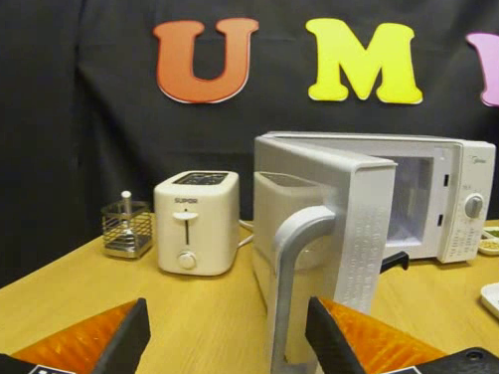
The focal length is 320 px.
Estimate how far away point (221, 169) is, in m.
0.86
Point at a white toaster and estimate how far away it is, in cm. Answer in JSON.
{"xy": [197, 195], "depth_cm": 45.0}
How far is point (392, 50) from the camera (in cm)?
78.9
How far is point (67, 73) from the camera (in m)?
0.78
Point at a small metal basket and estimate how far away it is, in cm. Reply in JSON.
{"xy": [126, 215], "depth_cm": 50.7}
